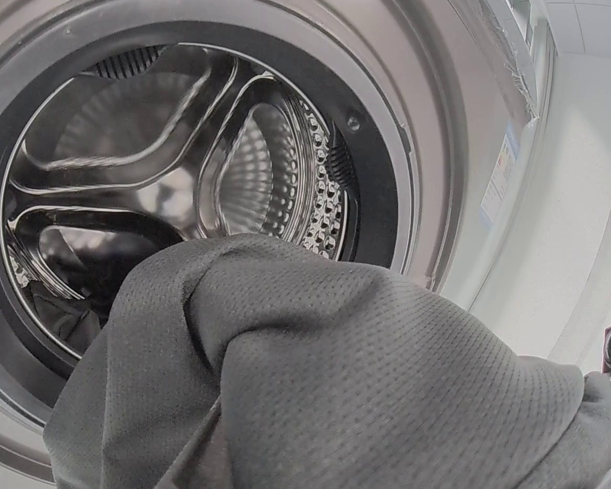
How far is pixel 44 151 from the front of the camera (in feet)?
0.840

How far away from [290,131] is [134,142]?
26.0 cm

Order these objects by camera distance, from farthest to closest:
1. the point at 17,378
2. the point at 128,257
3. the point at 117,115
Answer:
the point at 128,257, the point at 117,115, the point at 17,378

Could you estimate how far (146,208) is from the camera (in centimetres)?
35.0

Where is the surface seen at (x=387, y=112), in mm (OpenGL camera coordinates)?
(54, 82, -162)

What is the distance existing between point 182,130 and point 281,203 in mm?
223

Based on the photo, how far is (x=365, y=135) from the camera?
0.179 meters

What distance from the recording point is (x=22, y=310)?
0.435 feet

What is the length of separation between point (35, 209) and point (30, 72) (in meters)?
0.344

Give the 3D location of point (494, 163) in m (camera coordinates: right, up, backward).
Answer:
(0.202, 0.084, -0.261)

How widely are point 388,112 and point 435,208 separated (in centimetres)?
11.0

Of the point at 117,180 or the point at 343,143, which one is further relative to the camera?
the point at 117,180

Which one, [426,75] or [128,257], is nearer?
[426,75]

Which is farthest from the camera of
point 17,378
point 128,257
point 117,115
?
point 128,257

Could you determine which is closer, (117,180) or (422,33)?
(422,33)

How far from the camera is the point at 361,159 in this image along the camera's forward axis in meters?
0.204

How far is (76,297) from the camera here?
343mm

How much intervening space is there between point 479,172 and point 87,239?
20.17 inches

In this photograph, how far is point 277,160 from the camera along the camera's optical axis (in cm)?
47.5

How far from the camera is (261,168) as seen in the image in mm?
464

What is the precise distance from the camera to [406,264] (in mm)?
233

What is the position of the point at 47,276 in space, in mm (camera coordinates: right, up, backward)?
(-396, -49, -306)

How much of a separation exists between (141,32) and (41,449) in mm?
289
